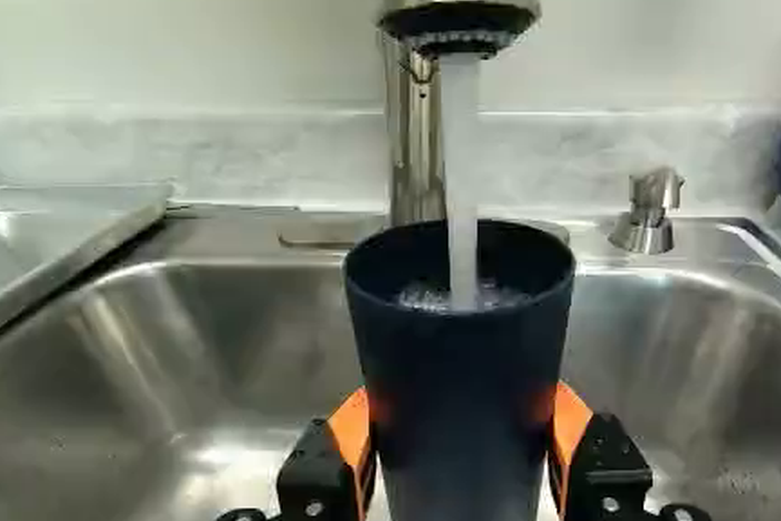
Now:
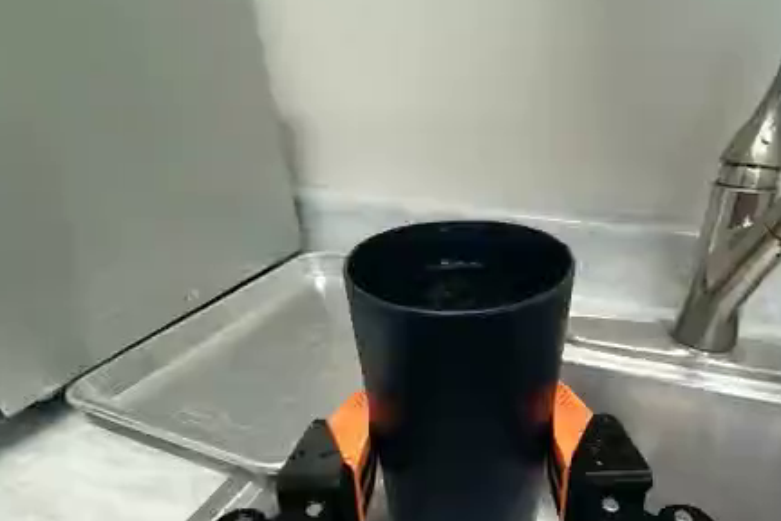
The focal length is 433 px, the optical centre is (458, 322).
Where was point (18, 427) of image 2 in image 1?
out of view
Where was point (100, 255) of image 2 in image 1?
out of view
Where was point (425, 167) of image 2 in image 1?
[98, 61]
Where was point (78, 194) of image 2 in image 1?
out of view
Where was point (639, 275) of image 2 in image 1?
[372, 168]
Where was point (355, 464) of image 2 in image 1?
on the gripper
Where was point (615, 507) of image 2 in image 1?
on the gripper
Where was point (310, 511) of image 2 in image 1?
on the gripper
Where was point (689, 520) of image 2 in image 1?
on the gripper
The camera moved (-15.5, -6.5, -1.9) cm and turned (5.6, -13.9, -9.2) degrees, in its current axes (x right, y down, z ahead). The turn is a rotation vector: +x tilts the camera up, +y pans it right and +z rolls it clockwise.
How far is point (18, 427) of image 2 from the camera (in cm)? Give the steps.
In image 1: out of view, so can't triangulate
Depth by eye: about 33.9 cm
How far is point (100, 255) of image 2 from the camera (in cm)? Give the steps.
In image 1: out of view, so can't triangulate
Depth by eye: about 34.6 cm
